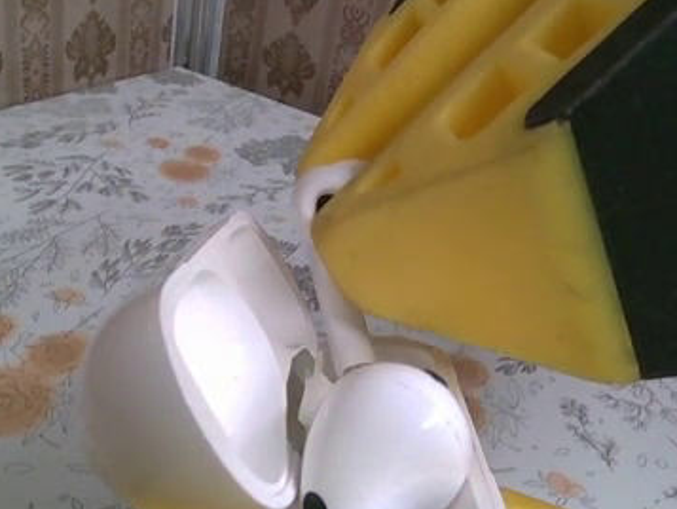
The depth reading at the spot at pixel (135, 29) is 78.9 cm.
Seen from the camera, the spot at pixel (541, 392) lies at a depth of 42.1 cm.
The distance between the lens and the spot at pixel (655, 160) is 7.0 cm.
